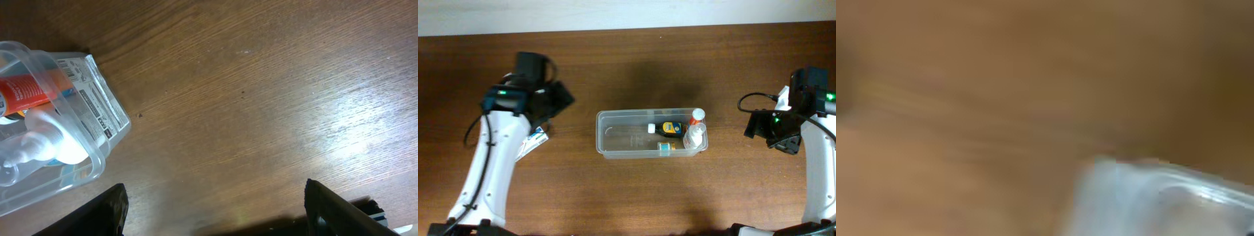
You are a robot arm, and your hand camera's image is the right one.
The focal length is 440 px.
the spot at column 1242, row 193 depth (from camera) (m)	0.344
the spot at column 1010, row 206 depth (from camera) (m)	0.302
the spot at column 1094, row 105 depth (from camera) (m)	0.311
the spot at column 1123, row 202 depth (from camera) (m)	0.321
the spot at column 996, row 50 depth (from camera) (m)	0.291
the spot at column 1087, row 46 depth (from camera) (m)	0.306
